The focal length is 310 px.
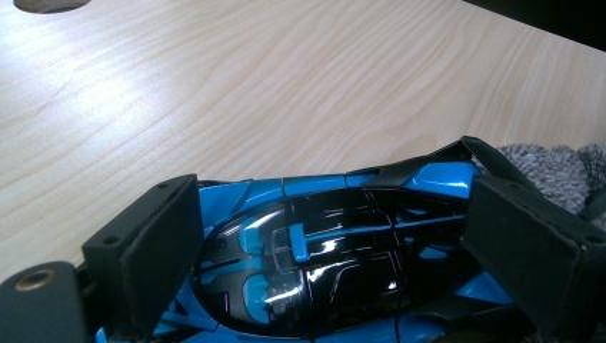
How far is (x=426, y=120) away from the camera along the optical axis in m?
0.181

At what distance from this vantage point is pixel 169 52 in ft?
0.646

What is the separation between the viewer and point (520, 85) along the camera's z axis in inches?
8.41

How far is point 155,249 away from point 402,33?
0.241 metres

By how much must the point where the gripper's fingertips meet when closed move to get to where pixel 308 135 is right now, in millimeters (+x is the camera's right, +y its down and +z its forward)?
(-7, -27, 51)

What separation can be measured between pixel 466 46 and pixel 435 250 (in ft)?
0.697

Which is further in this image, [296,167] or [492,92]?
[492,92]

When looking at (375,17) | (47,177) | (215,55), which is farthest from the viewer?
(375,17)

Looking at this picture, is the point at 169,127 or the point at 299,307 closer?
the point at 299,307

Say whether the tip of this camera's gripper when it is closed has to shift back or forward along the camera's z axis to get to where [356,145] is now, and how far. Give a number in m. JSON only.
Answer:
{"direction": "forward", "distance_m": 0.050}

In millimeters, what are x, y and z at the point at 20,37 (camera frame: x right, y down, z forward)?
(-174, -83, 190)

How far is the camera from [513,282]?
7.0 centimetres

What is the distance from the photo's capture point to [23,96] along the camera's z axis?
0.161 m

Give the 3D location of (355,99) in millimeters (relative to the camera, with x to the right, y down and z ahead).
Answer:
(31, -44, 186)

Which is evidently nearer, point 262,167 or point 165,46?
point 262,167

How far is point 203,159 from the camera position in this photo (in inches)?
5.82

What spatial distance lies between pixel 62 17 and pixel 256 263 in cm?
23.0

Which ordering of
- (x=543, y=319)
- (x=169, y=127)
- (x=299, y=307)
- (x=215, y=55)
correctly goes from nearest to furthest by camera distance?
(x=543, y=319) → (x=299, y=307) → (x=169, y=127) → (x=215, y=55)

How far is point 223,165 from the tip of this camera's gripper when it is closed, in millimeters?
59

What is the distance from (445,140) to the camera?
172 mm

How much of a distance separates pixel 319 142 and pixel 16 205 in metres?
0.133

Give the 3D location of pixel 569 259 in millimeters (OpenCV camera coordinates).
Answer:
(49, 16, 57)

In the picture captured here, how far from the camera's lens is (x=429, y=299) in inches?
3.49

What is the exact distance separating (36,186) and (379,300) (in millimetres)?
145

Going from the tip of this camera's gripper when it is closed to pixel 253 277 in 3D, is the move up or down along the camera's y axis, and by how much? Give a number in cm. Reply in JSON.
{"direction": "down", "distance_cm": 2.3}

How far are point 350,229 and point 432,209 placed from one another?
2.8cm

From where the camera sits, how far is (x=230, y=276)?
9.1cm
